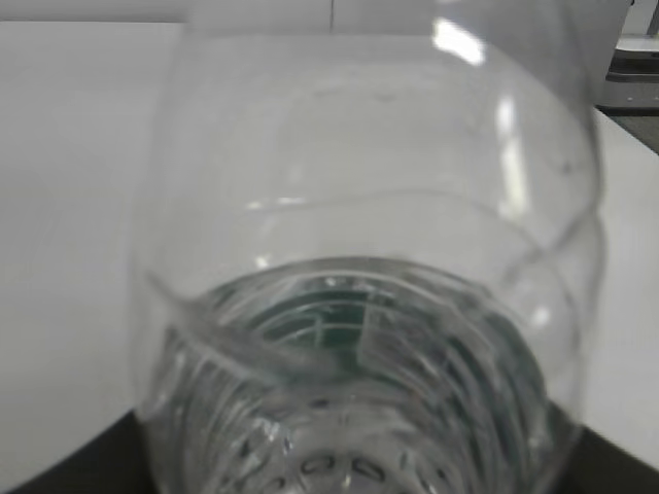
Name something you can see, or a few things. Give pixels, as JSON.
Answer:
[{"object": "bottle", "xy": [361, 308]}]

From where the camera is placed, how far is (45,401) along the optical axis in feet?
0.547

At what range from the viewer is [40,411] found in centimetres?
16.4
